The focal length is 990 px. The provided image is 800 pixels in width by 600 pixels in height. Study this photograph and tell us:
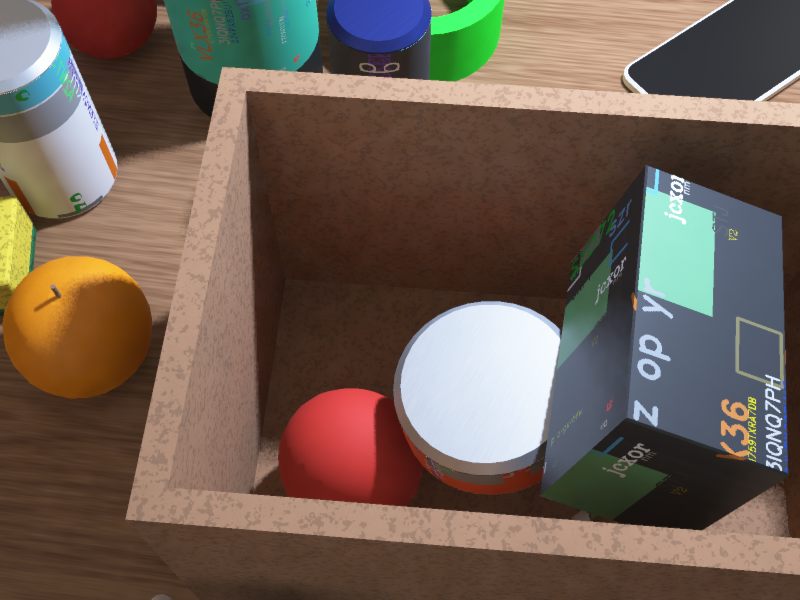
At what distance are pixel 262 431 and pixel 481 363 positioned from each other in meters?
0.145

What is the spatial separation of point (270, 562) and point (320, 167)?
188mm

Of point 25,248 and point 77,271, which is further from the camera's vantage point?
point 25,248

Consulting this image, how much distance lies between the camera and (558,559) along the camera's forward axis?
0.337 m

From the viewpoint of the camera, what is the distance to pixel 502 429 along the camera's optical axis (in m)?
0.426

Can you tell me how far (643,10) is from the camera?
67.2 cm

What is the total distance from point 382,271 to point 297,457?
0.136m

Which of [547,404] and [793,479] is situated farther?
[793,479]

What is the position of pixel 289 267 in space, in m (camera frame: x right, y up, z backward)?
(-0.063, 0.018, -0.559)

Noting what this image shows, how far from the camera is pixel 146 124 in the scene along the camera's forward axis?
62.7 cm

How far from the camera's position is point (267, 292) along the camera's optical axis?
513 millimetres

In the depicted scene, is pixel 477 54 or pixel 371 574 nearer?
pixel 371 574

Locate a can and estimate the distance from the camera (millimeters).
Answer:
[480,395], 435 millimeters

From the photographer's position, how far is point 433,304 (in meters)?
0.564

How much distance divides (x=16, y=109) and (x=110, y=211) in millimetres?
106

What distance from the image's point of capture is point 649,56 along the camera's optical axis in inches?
25.29

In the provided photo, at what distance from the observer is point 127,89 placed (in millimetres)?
640

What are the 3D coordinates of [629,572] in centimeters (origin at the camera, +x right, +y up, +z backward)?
(8.0, -9.5, -34.5)
